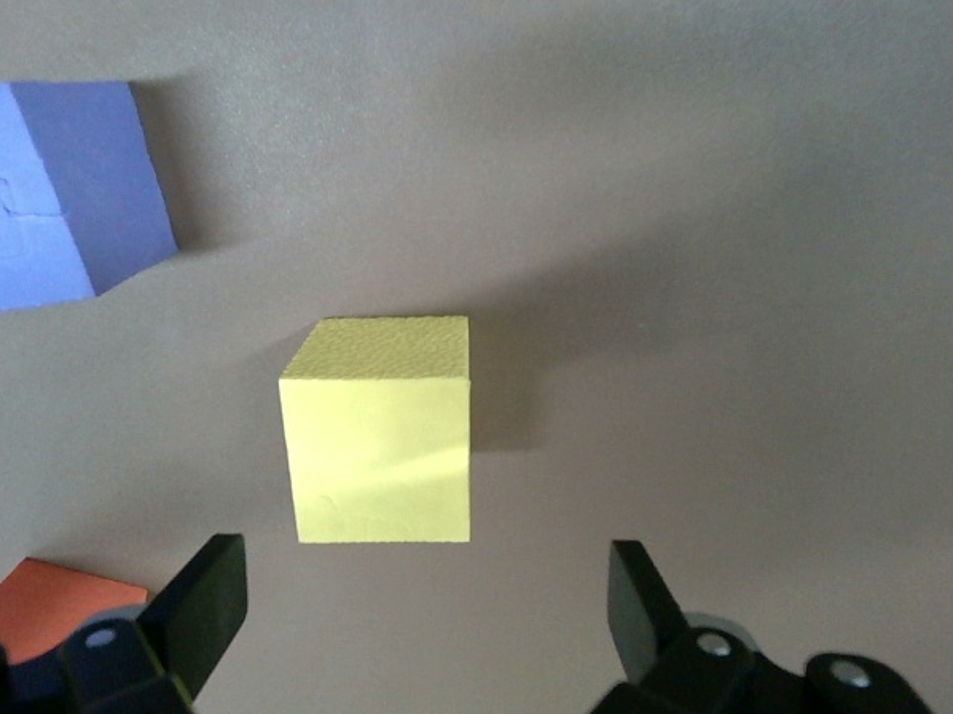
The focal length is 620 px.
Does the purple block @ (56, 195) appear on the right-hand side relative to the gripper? No
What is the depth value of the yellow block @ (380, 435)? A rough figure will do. 20 centimeters
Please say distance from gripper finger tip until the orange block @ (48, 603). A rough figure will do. 22 centimeters
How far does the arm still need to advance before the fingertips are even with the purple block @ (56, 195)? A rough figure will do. 2 centimeters
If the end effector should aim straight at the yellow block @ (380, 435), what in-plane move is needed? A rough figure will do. 2 centimeters to the left and 3 centimeters up
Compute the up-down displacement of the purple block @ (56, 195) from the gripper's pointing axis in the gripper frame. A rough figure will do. 10 centimeters up
